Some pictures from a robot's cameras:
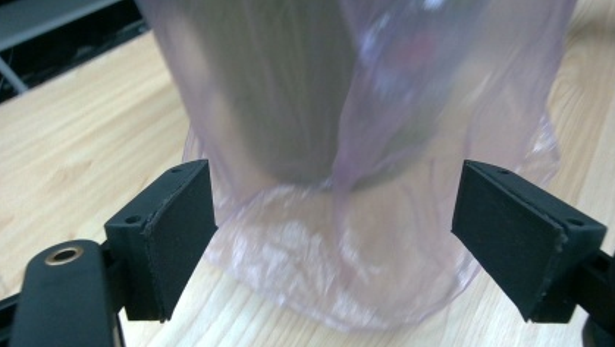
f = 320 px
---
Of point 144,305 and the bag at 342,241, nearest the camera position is point 144,305.
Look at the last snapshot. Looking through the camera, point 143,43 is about seventeen inches away.
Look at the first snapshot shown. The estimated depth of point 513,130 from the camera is ten inches.
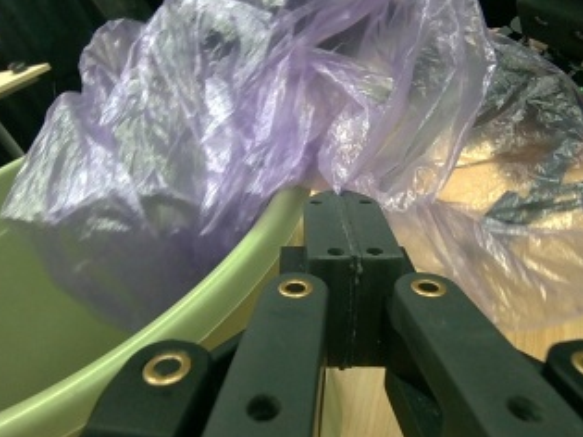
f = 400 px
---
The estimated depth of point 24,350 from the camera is nine inches.
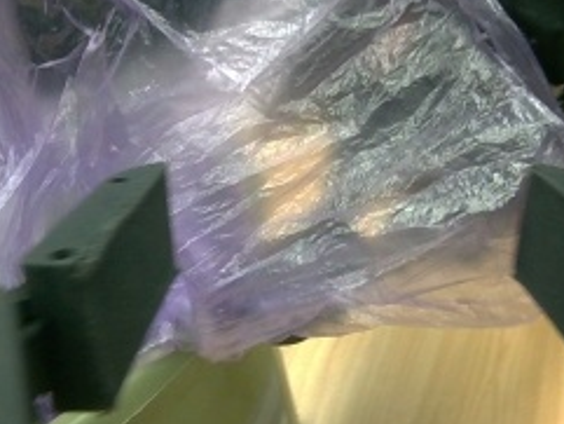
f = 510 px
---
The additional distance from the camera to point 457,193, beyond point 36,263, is one inch.
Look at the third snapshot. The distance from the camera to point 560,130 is four inches.
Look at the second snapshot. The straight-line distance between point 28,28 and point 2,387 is eighty-two inches.
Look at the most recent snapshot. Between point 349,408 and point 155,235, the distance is eleven inches.
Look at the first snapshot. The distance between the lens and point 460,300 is seven inches.
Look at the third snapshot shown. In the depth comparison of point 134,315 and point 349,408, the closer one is point 134,315.
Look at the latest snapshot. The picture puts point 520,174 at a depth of four inches.
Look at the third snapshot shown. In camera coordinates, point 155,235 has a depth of four inches.
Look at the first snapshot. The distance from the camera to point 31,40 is sixty-four inches.
